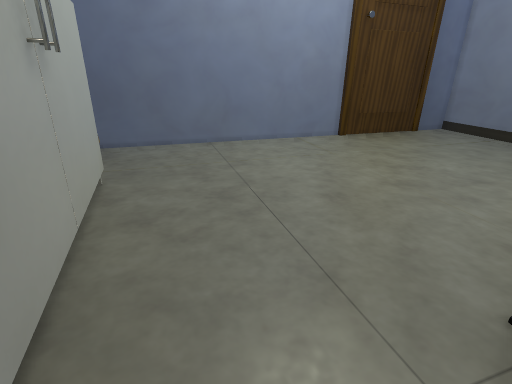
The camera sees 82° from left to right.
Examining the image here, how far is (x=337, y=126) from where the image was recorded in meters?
2.806

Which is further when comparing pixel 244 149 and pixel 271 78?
pixel 271 78

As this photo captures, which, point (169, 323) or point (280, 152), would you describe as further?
point (280, 152)

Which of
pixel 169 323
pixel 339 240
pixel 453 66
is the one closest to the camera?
pixel 169 323

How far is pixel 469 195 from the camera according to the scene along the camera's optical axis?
145.7cm

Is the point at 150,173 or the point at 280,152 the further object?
the point at 280,152

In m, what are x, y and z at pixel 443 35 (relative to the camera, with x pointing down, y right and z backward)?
(-1.487, 1.782, -2.826)

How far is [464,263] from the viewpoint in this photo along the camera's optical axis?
929mm

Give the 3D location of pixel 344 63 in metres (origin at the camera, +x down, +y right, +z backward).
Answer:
(-1.124, 0.774, -2.601)

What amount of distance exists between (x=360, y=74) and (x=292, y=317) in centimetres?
251.3

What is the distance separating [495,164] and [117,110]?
263.5cm

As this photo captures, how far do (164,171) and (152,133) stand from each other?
70.3 cm

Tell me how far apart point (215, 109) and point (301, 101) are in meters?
0.764

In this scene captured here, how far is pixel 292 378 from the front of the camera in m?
0.571

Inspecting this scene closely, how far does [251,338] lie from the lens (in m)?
0.656

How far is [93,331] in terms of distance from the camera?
2.187 feet

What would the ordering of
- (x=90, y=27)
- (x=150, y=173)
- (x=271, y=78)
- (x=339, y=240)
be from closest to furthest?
(x=339, y=240), (x=150, y=173), (x=90, y=27), (x=271, y=78)

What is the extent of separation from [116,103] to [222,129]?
80.3 cm

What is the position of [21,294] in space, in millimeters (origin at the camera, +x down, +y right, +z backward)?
(183, -418, -530)

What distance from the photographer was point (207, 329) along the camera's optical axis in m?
0.677

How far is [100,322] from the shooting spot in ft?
2.266

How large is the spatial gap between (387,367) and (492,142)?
284.2cm

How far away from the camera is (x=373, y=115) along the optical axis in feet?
9.374
